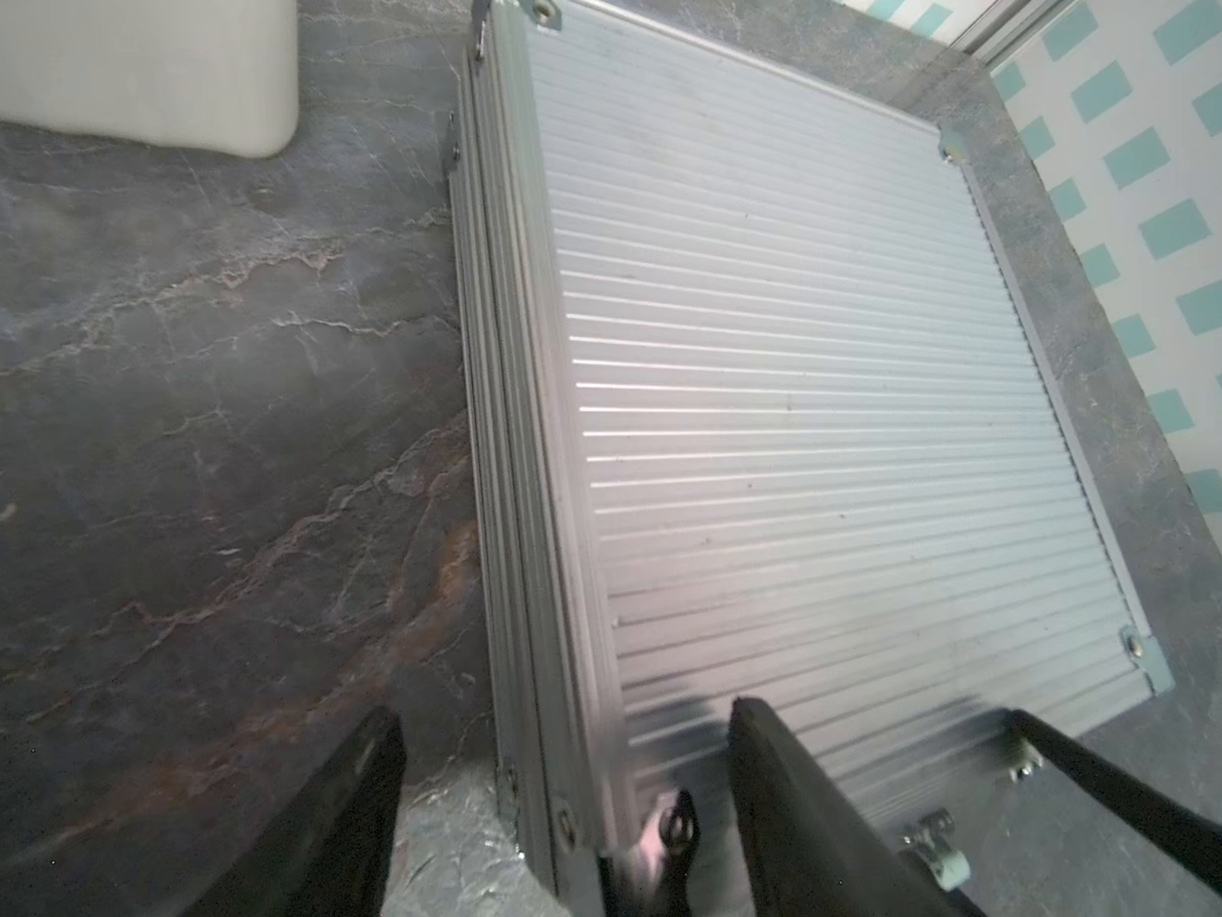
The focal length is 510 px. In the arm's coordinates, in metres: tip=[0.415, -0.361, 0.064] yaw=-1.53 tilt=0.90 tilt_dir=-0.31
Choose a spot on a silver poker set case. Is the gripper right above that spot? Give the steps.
Silver poker set case: at (791, 510)
Spot straight below the gripper: (561, 735)
Gap right in the image ≈ 0.056 m
Gap up in the image ≈ 0.043 m
Image right, in the arm's axes = (cos(yaw), sin(yaw)) = (cos(-1.53), sin(-1.53)) = (0.041, -0.999)
Image up, in the arm's axes = (-sin(yaw), cos(yaw)) = (0.999, 0.041)
Move = gap right * image right + gap up * image up = 0.056 * (0.041, -0.999) + 0.043 * (0.999, 0.041) = (0.045, -0.054) m
Goal = tip + move = (0.415, -0.361) + (0.045, -0.054) = (0.460, -0.415) m
Length of the move = sqrt(0.045^2 + (-0.054)^2) = 0.070 m
Lined up (within 0.02 m)? 0.070 >= 0.02, so no
